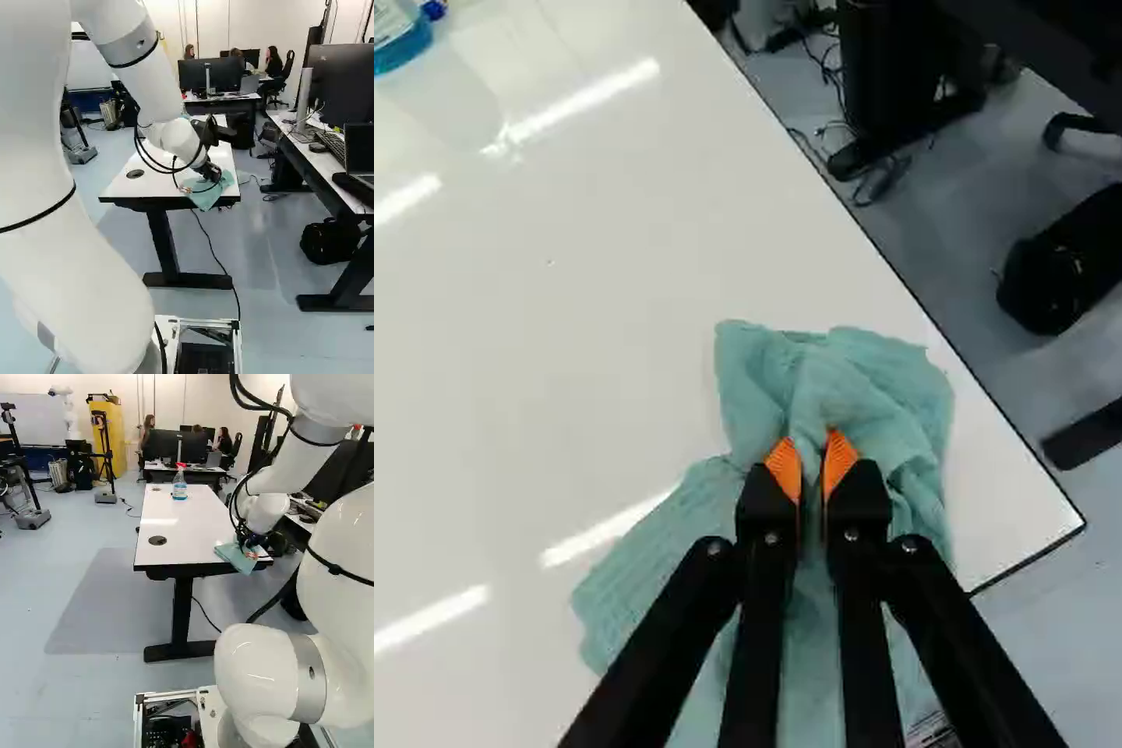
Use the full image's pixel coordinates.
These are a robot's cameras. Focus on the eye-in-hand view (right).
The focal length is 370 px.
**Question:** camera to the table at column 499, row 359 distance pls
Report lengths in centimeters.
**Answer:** The depth is 29.9 cm.

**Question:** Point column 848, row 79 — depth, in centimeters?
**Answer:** Around 117.1 cm.

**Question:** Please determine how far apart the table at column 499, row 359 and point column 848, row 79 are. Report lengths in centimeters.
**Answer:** It's about 136.7 cm.

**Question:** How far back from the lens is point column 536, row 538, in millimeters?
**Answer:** Looks like 240 mm.

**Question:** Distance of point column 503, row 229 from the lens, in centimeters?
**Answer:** Close to 34.9 cm.

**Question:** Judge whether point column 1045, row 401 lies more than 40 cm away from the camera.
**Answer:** yes

